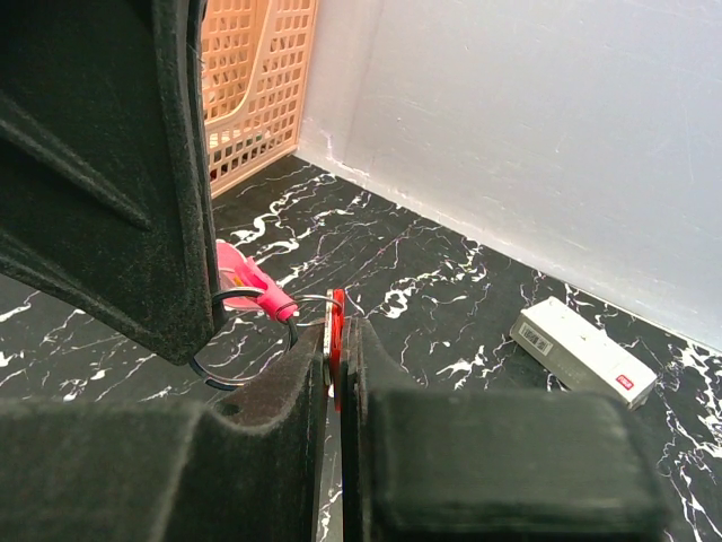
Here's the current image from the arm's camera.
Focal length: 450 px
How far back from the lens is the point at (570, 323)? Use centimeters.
40 cm.

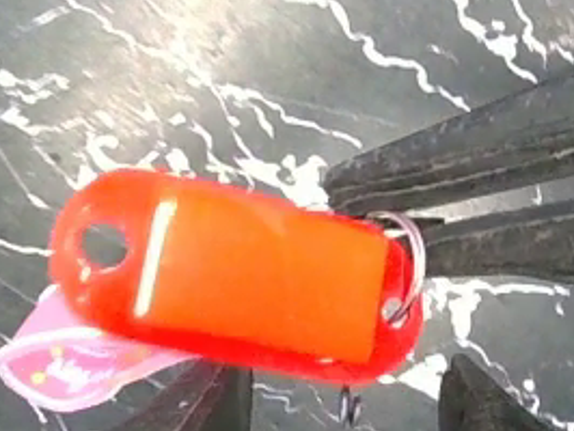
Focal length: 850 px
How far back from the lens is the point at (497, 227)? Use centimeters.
11 cm.

